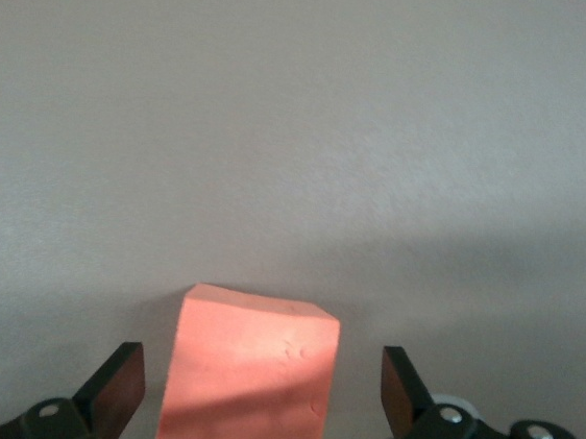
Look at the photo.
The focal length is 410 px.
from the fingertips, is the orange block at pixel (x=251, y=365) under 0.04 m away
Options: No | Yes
Yes
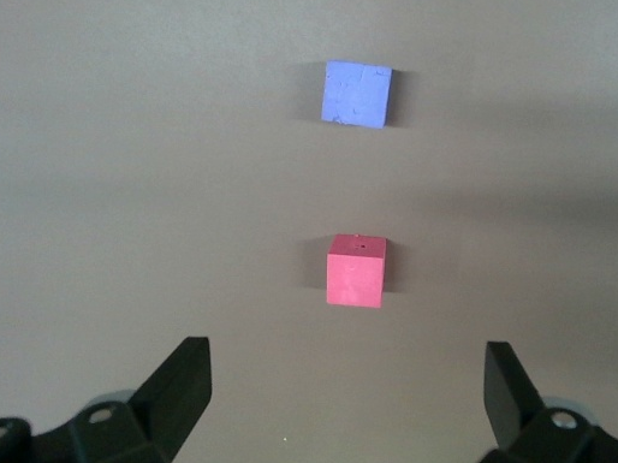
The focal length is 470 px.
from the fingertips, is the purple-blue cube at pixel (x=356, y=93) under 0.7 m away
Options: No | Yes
Yes
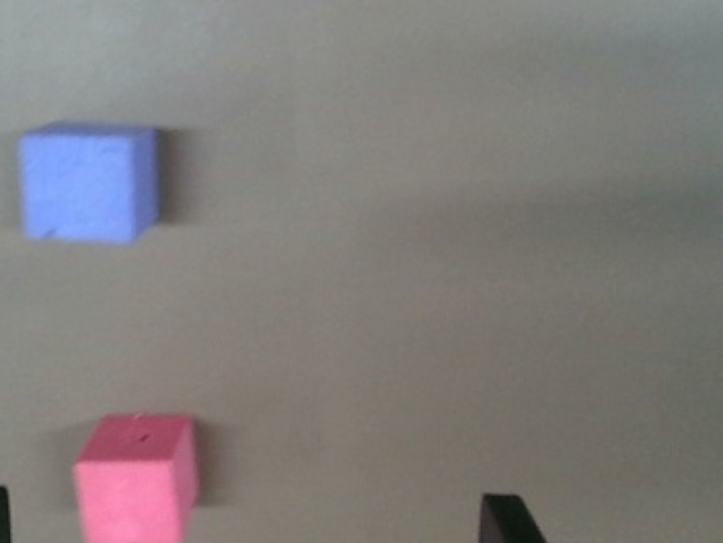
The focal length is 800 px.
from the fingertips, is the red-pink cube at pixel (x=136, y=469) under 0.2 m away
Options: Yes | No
No
